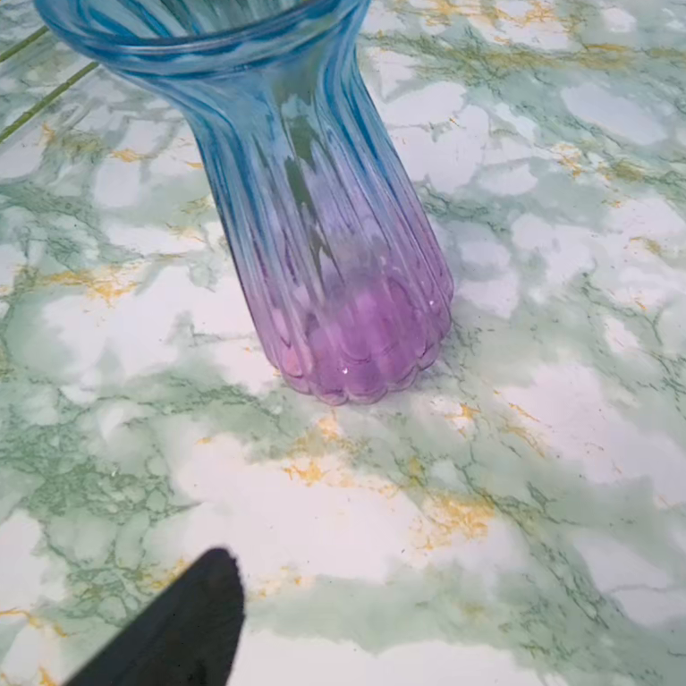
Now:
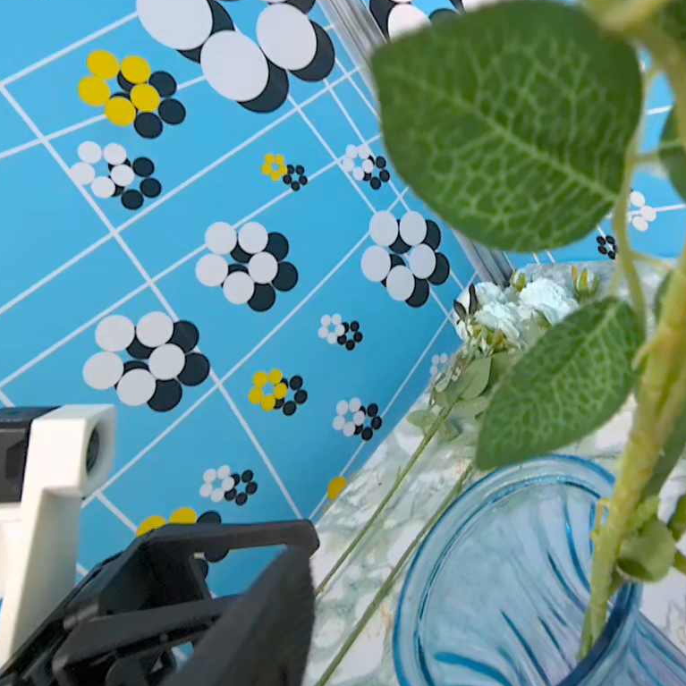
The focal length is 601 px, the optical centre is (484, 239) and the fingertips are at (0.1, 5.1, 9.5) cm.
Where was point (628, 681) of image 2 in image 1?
[322, 101]
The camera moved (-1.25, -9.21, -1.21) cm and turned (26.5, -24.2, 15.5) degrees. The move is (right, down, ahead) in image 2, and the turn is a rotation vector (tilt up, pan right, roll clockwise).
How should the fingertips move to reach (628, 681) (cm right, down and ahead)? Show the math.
Same point in image 1: (322, 101)
Lens distortion: small, but non-square pixels can throw off triangulation
Depth ~ 21.6 cm
Right of the camera ~ 5.1 cm
Down from the camera ~ 14.9 cm
From the fingertips = (right, down, depth) - fingertips = (5.1, 14.9, 21.6) - (0.1, 5.1, 9.5) = (5.0, 9.8, 12.1) cm
Between the fingers? no
